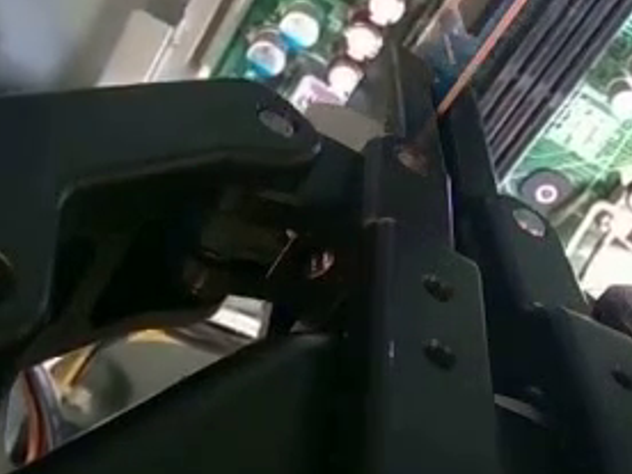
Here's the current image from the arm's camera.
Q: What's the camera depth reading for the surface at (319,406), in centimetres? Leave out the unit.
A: 8.2
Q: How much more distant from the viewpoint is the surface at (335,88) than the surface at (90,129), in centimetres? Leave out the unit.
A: 9.4
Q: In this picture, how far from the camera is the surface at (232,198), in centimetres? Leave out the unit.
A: 10.7
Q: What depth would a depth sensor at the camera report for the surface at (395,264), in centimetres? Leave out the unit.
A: 9.4
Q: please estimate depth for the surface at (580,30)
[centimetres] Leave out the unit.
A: 17.8
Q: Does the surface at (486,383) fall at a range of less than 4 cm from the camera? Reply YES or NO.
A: NO
